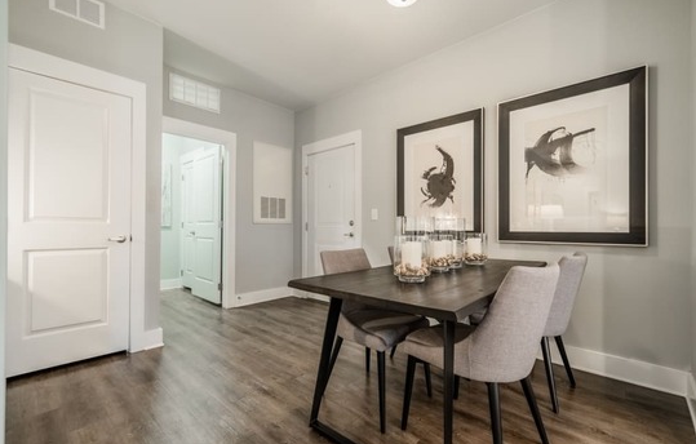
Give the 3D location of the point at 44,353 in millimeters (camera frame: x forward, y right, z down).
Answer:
(2221, -2143, 929)

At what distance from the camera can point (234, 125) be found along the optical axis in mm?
4008

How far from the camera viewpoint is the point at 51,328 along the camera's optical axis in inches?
88.9

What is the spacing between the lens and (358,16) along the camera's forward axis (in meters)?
2.64

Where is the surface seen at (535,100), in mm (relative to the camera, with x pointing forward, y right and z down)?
(2528, 1448, -938)

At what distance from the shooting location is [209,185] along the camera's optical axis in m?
4.32

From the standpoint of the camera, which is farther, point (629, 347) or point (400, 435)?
point (629, 347)

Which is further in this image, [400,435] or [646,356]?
[646,356]

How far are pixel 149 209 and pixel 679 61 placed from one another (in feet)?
12.8

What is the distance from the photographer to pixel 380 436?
1.52m

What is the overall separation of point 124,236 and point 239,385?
155 cm

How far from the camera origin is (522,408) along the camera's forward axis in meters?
1.78

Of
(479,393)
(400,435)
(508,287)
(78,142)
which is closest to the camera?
(508,287)

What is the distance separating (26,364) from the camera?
2.14m

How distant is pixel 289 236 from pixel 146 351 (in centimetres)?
240

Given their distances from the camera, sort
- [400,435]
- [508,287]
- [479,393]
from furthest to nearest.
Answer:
[479,393]
[400,435]
[508,287]

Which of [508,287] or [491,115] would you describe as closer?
[508,287]

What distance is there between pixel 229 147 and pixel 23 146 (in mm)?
1969

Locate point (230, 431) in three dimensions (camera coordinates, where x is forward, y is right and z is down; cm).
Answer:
(156, -59, 105)

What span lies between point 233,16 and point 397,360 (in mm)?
3039

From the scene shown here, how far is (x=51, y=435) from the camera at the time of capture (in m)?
1.52

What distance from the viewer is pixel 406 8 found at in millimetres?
2549

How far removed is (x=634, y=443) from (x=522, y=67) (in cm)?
257
